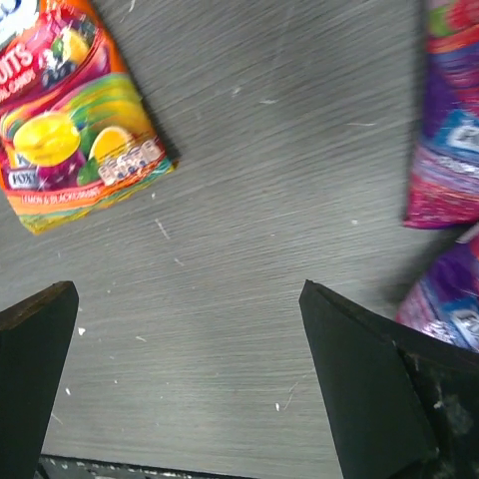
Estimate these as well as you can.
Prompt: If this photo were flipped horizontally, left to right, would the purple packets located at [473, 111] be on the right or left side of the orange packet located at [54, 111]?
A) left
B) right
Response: A

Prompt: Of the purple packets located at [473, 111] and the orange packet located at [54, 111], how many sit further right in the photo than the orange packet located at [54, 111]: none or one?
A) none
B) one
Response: B

